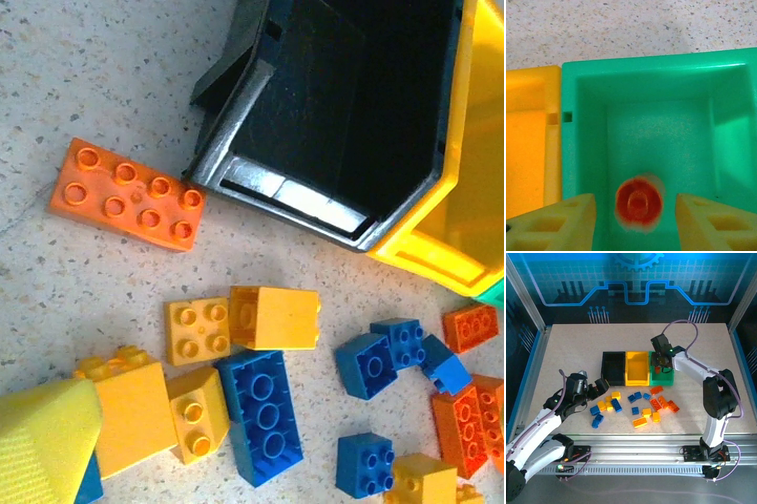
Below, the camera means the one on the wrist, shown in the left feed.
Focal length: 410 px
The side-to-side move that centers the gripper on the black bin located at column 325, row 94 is 1.6 cm right.
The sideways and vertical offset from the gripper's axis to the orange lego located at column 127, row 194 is 7.8 cm left and 1.3 cm up.
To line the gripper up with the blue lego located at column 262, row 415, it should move 2.0 cm left and 10.5 cm down.
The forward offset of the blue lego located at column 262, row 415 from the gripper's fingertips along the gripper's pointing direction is 8.7 cm.
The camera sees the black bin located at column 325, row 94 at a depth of 27.6 cm.
